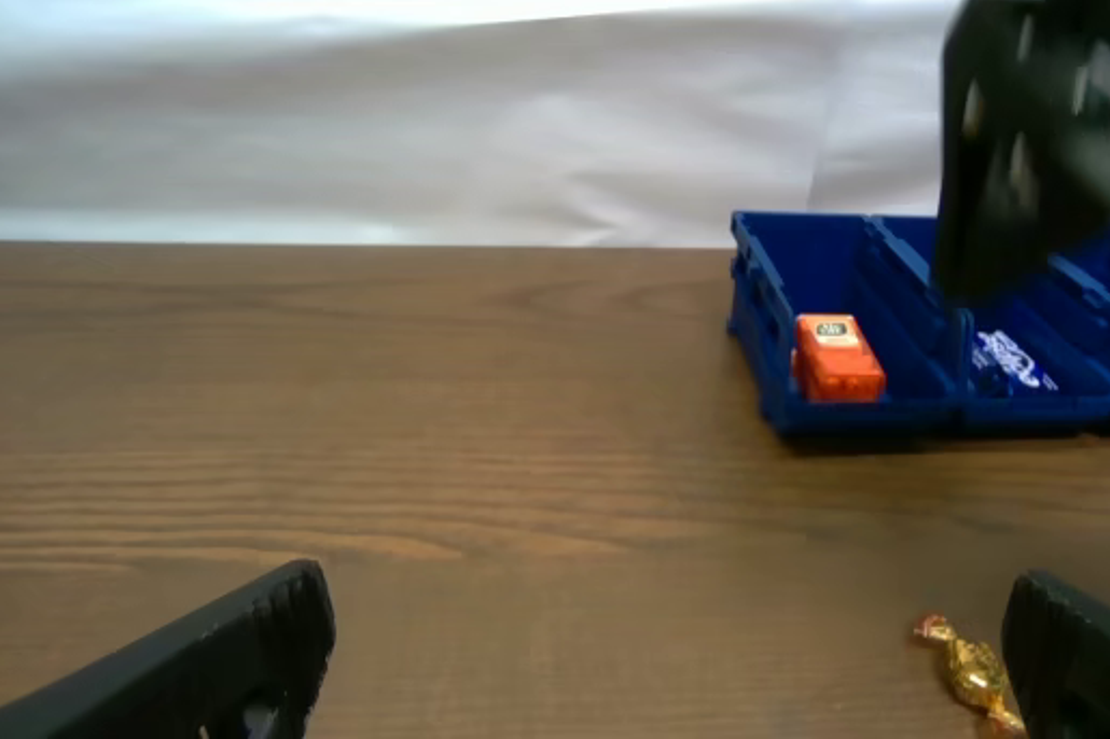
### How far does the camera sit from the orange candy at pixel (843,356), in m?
0.399

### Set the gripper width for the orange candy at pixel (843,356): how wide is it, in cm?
4.5

